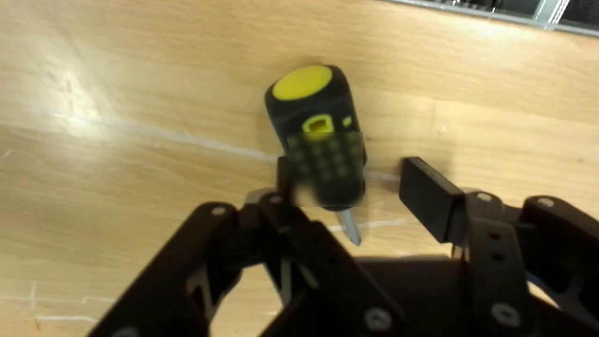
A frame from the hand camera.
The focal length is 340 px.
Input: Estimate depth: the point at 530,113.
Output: 6.5 in
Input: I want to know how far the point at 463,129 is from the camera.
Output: 6.7 in
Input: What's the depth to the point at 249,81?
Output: 6.5 in
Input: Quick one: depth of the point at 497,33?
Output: 5.9 in
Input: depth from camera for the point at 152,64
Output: 6.4 in
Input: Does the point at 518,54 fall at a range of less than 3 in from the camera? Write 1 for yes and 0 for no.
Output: 0
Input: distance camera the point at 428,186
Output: 5.8 in
